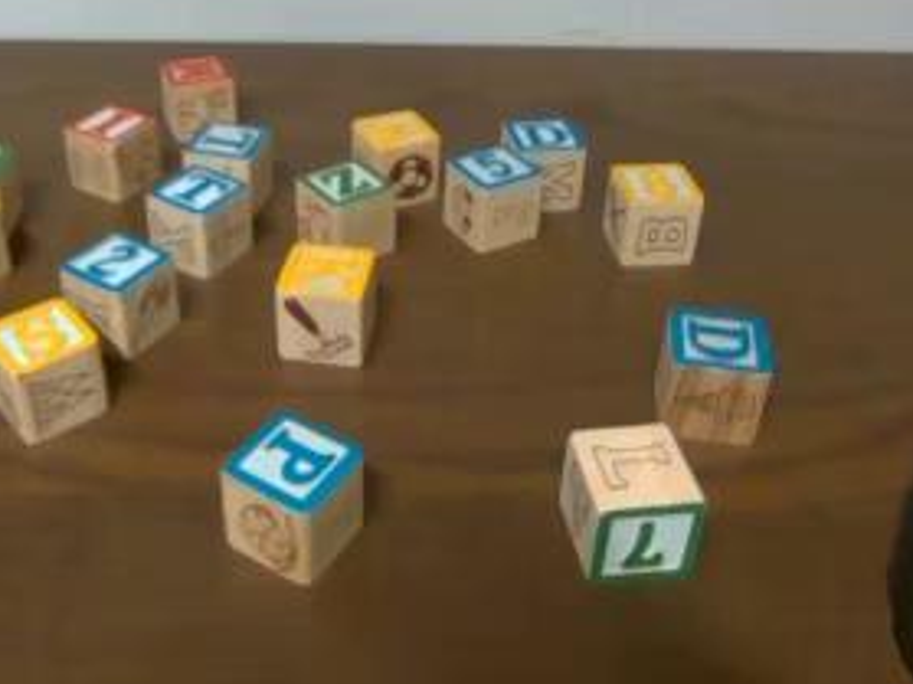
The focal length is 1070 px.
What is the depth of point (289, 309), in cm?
36.3
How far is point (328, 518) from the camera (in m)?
0.286
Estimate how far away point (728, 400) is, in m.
0.329
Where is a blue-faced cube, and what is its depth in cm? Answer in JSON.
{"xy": [292, 472], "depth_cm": 28.8}
